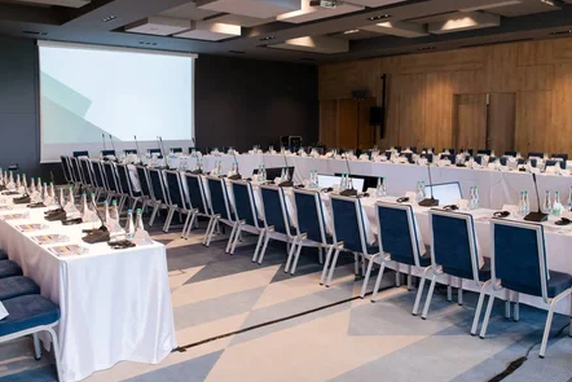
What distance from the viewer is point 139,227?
398 cm

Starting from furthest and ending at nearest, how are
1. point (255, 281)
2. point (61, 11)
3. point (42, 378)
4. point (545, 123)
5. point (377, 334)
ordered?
point (545, 123) → point (61, 11) → point (255, 281) → point (377, 334) → point (42, 378)

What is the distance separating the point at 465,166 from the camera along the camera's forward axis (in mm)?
10581

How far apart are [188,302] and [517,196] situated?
6481 mm

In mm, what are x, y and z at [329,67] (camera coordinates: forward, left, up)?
(18756, -1476, 4211)

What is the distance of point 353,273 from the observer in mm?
6021

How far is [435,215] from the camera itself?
14.9 feet

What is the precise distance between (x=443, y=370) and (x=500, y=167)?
22.9 feet

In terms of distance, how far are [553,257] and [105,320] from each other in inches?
135

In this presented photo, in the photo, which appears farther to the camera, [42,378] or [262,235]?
[262,235]

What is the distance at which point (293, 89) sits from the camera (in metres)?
18.7

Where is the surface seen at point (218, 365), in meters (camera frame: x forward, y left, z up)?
(3.78, 0.47, -1.20)

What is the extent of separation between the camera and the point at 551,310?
161 inches

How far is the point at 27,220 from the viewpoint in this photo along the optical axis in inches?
188

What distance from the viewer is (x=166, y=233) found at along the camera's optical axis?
800 cm

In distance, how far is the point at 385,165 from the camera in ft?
36.3

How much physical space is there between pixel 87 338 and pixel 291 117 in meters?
15.8

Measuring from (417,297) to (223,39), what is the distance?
32.2ft

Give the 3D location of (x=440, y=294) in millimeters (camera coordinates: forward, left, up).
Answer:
(5368, -1472, -986)

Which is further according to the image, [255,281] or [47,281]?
[255,281]

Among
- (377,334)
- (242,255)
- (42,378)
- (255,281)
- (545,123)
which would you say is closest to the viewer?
(42,378)

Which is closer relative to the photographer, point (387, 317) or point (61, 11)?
point (387, 317)

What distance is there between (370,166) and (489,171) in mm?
2379
